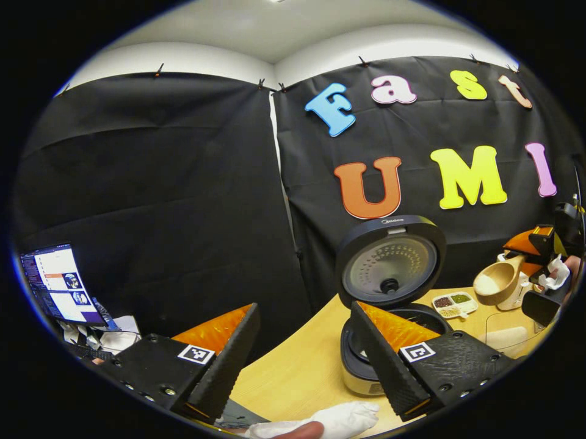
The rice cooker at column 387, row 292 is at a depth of 335 millimetres.
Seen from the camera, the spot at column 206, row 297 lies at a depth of 713 millimetres.
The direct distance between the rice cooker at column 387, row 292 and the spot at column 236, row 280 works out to 668 millimetres.
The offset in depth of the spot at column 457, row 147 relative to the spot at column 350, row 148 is -297 millimetres.
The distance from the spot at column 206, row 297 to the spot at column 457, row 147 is 1289 millimetres.
